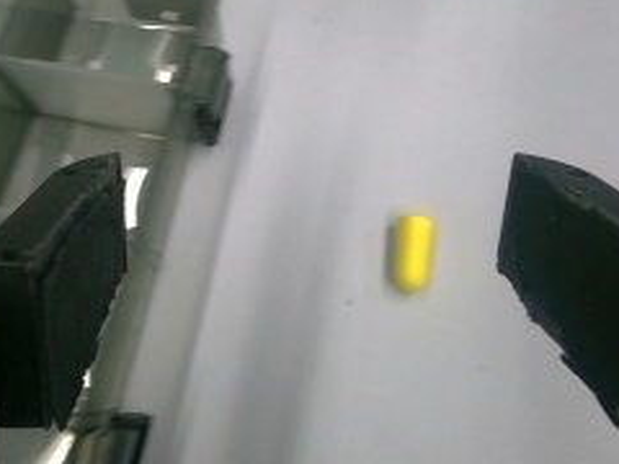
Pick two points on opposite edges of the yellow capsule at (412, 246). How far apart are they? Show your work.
Real size: about 2.5 cm
Edge pixels: (408, 292), (416, 215)
Apparent size = sqrt((416 - 408)^2 + (292 - 215)^2) = 77 px
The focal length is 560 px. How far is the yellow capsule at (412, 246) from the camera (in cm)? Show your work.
Depth = focal length * real size / apparent size = 560 * 2.5 / 77 = 18.2 cm
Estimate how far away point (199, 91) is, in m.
0.182
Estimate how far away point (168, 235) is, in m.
0.198
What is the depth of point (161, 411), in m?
0.179
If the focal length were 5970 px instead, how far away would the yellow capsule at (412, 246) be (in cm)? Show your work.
Depth = focal length * real size / apparent size = 5970 * 2.5 / 77 = 193.8 cm
